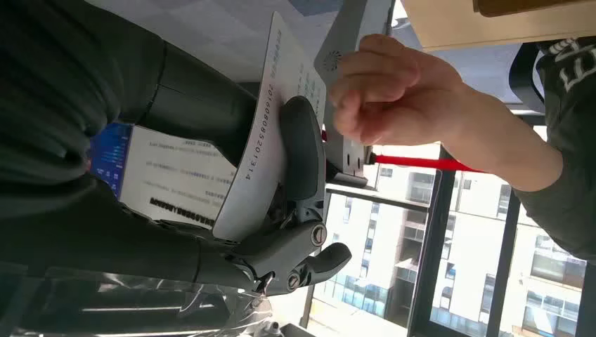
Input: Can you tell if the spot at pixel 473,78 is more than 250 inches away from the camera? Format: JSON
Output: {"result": false}
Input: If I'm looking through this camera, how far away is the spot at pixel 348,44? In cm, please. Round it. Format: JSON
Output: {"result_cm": 132}
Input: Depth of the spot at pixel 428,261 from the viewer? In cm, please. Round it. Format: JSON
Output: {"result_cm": 327}
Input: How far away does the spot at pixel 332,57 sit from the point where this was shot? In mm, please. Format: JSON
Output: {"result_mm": 1353}
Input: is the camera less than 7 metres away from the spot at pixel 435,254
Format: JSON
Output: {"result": true}
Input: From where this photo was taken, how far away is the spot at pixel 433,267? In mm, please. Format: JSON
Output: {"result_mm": 3251}
